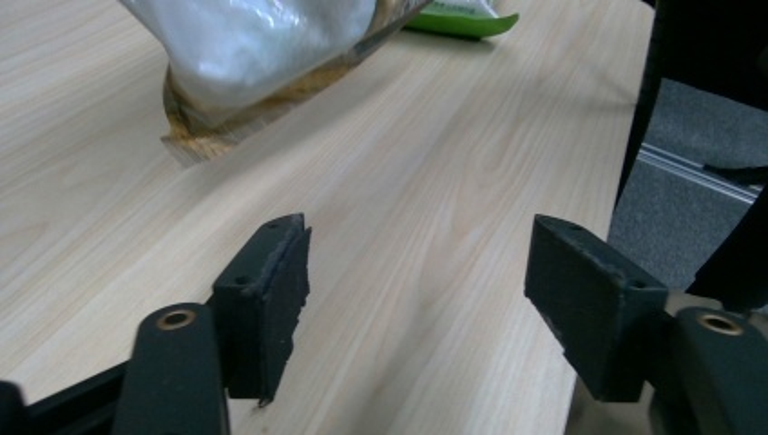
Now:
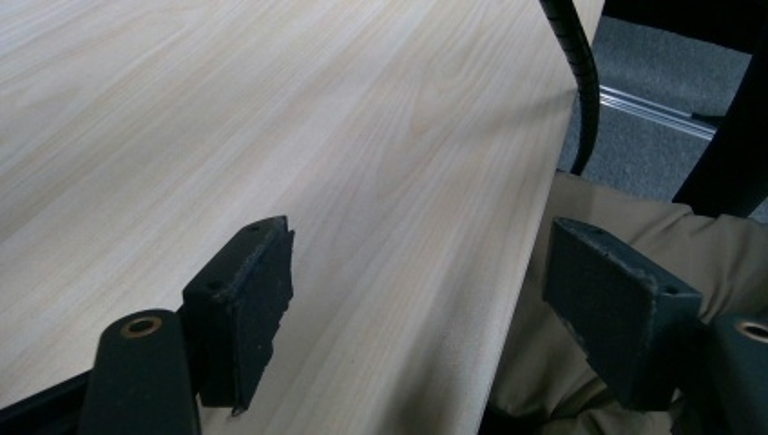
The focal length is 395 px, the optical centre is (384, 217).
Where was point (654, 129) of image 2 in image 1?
[666, 178]
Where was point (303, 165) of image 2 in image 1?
[346, 266]
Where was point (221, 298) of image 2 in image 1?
on the gripper
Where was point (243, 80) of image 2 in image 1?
[286, 164]
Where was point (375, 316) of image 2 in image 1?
out of view
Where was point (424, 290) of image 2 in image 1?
[470, 419]
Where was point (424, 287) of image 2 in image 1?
[470, 415]
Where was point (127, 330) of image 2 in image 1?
on the gripper
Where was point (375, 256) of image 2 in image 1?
[420, 376]
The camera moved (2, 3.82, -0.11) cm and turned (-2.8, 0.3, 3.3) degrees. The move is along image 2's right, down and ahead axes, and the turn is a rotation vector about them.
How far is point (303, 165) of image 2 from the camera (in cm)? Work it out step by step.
In image 1: (346, 266)
Lens distortion: small
Corrected for the turn = (346, 266) rotated by (2.8, -0.3, -3.3) degrees = (346, 249)
Parallax in y = 249 - 165 = 84 px
Pixels from centre = 249 - 217 = 32 px
Depth = (focal length * move down - pixels from centre * move ahead) / parallax = (395 * 3.82 - 32 * (-0.11)) / 84 = (1508.9 - (-3.52)) / 84 = 1512.42 / 84 = 18.0 cm
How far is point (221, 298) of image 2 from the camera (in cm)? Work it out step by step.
In image 1: it moves with the camera, so can't triangulate
Depth ~ 6.6 cm
